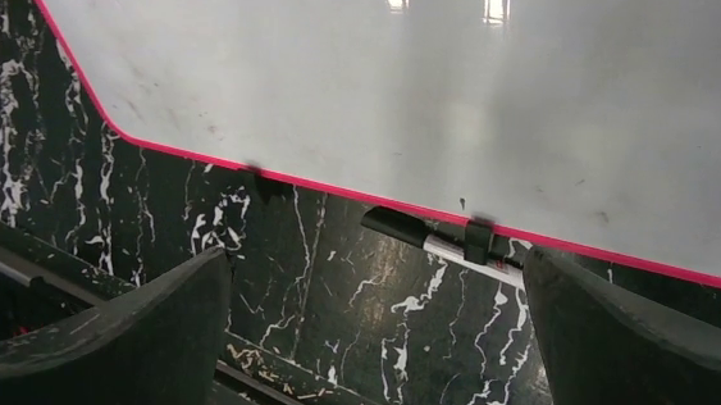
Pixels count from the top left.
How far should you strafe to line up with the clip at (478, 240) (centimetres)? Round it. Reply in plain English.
I need to move sideways to line up with the clip at (478, 240), and the move is 5 centimeters right.
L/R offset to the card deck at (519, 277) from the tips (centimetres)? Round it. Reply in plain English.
I can't spot any card deck.
